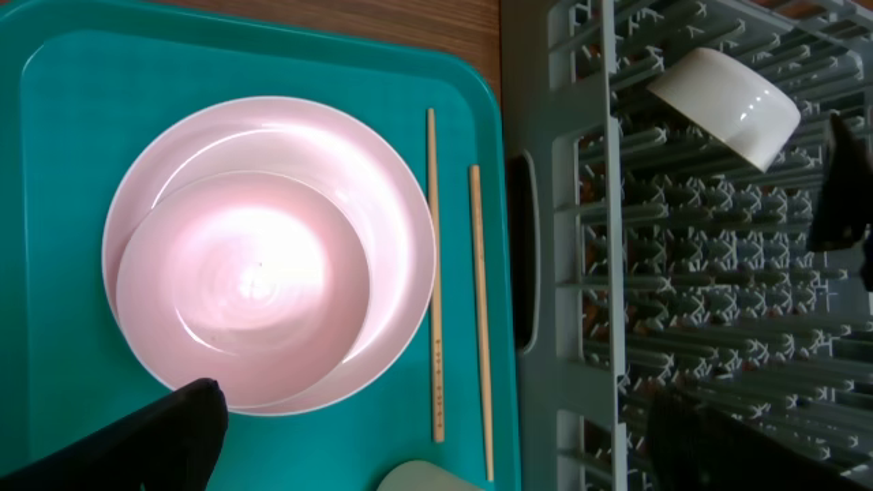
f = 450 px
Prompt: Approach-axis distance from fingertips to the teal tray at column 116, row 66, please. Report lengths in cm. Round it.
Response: around 19 cm

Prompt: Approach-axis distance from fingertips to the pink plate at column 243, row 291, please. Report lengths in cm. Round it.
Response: around 15 cm

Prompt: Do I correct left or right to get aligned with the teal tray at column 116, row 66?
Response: left

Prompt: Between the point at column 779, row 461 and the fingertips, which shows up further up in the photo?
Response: the fingertips

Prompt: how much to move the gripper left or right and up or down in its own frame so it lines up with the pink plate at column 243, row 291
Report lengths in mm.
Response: 115 mm left and 67 mm down

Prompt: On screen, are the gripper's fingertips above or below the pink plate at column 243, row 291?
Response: below

